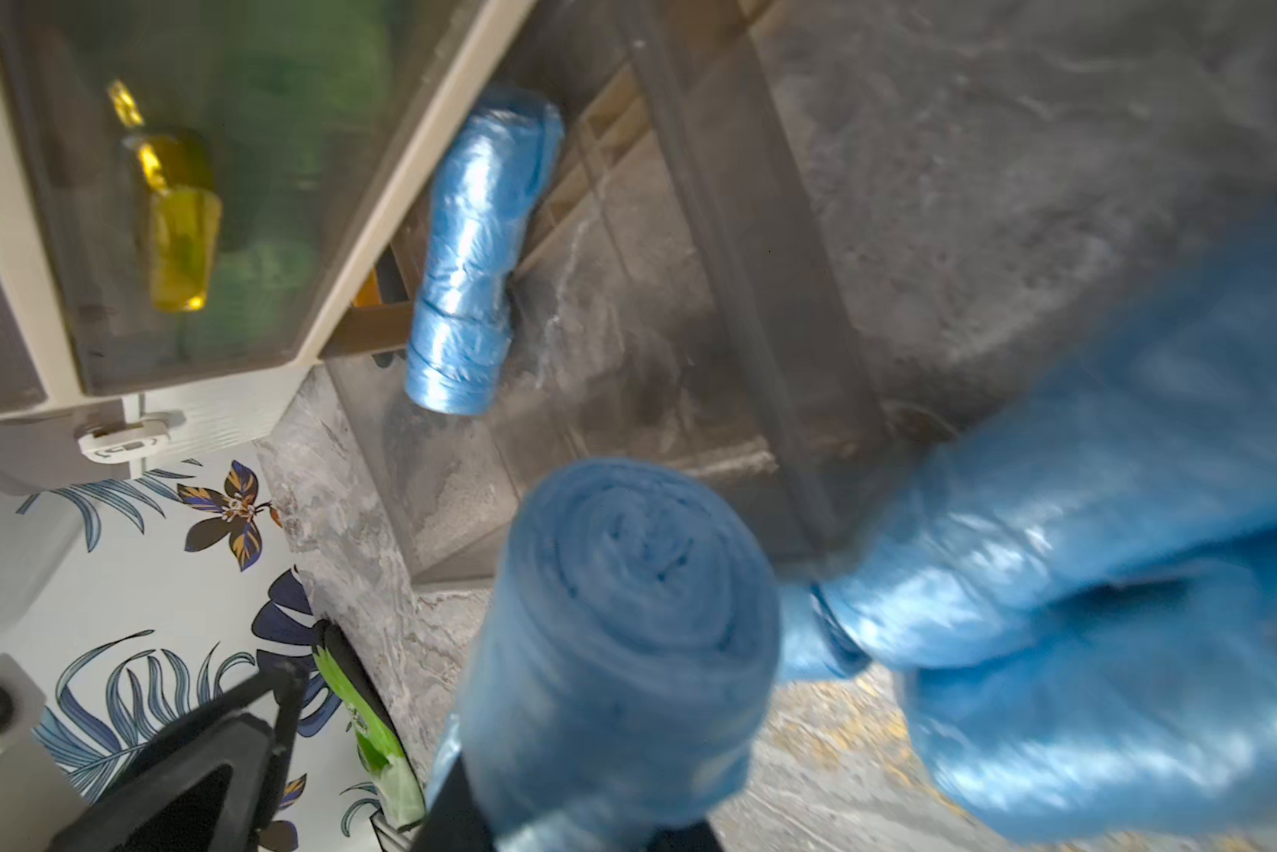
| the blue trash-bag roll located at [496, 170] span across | 3.3cm |
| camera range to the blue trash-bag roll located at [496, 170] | 16.7cm |
